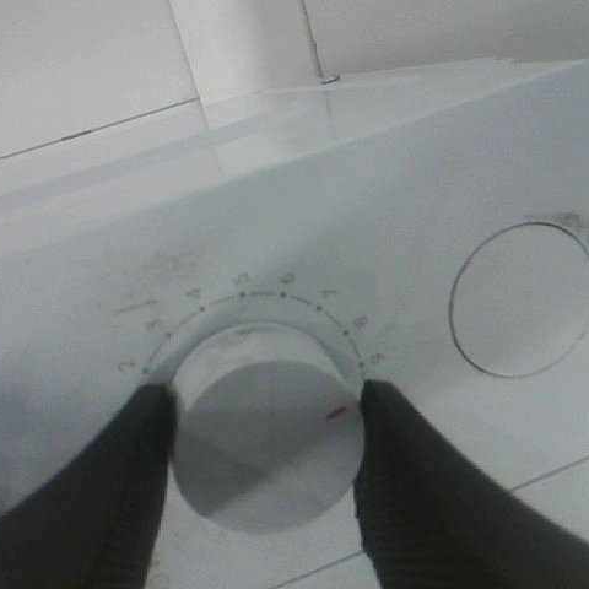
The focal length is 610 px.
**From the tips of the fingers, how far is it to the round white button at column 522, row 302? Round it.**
approx 6 centimeters

